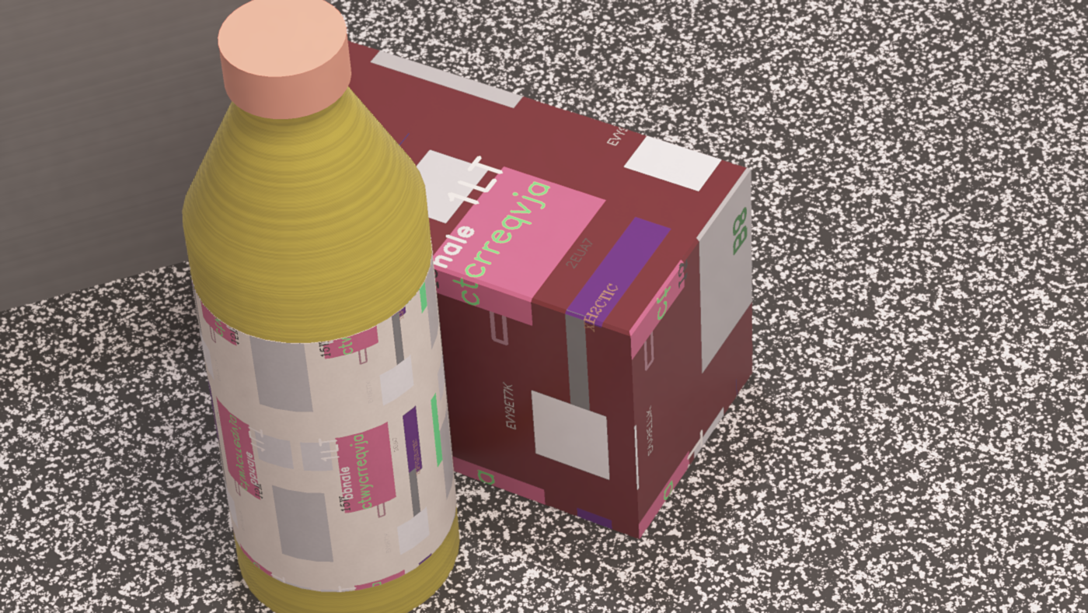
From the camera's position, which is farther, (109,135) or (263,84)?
(109,135)

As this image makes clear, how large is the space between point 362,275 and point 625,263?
0.09 metres

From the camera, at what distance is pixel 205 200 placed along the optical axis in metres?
0.83

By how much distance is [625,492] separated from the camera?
0.92 meters

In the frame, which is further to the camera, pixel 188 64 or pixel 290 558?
pixel 188 64

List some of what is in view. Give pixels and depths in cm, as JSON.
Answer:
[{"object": "bottle", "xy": [320, 327], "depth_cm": 83.7}]

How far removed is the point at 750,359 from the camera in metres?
0.97

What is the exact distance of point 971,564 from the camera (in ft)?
3.02

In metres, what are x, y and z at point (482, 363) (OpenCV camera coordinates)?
(-0.016, 0.015, 0.914)

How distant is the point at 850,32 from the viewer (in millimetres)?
1077

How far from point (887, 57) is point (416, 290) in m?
0.27

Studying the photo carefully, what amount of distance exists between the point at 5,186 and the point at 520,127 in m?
0.15

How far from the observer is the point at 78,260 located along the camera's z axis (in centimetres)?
100.4

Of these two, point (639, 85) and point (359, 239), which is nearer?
point (359, 239)

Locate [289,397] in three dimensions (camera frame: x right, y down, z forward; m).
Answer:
(-0.062, 0.022, 0.854)

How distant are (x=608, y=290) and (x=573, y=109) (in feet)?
0.59

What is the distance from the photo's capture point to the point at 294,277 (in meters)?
0.83

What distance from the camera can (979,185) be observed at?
1025mm
